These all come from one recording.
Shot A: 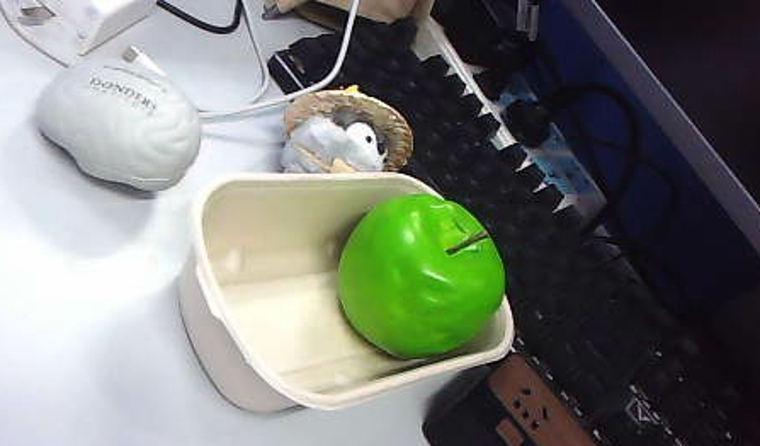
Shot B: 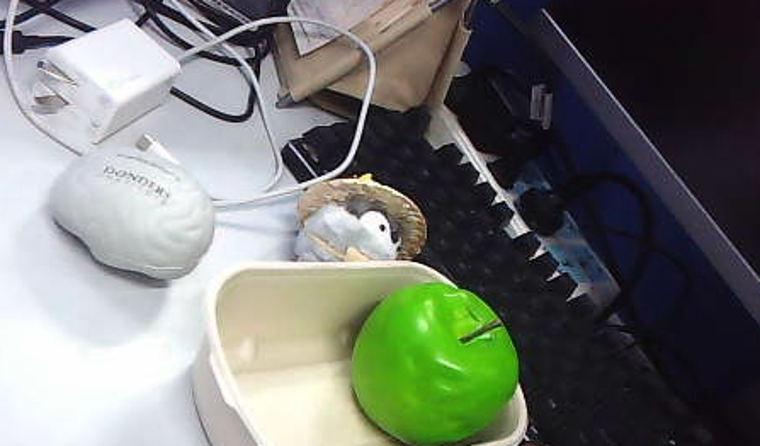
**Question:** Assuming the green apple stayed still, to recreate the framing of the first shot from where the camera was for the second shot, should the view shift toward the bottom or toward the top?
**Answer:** toward the bottom

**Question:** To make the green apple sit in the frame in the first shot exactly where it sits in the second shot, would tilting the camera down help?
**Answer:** no

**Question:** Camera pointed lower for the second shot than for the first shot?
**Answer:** no

